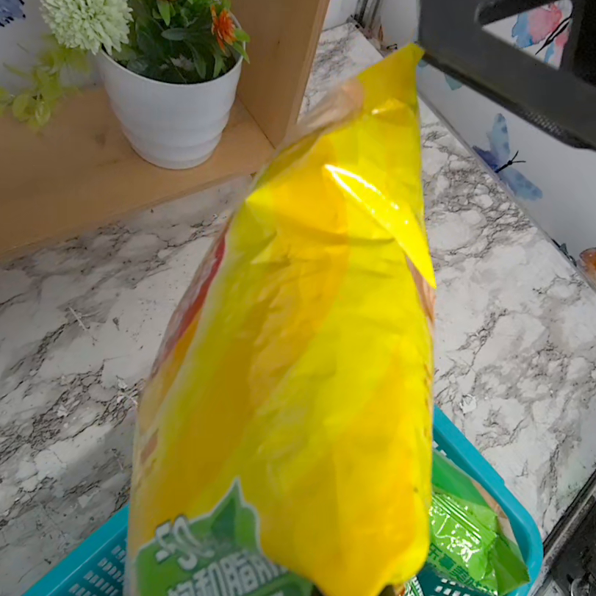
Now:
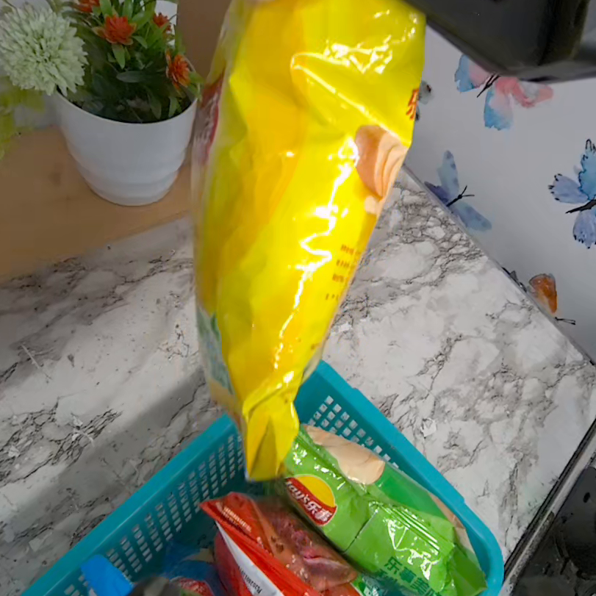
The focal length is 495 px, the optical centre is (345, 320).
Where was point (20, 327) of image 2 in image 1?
[67, 289]
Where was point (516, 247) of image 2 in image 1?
[568, 219]
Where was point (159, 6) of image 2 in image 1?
out of view
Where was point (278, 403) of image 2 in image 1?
moved
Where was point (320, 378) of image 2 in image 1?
hidden
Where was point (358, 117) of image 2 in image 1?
moved
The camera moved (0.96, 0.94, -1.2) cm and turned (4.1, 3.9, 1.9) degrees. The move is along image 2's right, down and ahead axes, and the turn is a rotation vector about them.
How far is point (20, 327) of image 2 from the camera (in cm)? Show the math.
Same point in image 1: (67, 289)
Lens distortion: small
With the camera's turn undone = (67, 289) rotated by (-4.1, -3.9, -1.9) degrees = (21, 334)
Shift in y = 334 − 327 = 7 px, too small to triangulate
Estimated depth ≈ 49.6 cm
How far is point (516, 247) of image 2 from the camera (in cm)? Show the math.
Same point in image 1: (568, 219)
Lens distortion: small, but non-square pixels can throw off triangulation
Estimated depth ≈ 82.5 cm
